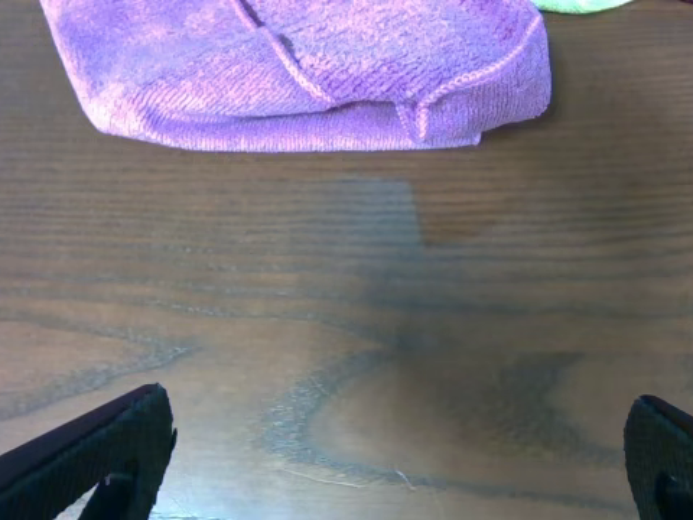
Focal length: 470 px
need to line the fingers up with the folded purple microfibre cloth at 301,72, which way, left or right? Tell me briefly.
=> left
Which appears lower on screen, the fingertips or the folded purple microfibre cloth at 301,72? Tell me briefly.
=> In the photo, the fingertips appear lower than the folded purple microfibre cloth at 301,72.
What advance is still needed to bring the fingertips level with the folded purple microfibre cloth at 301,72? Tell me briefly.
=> 0.133 meters ahead.
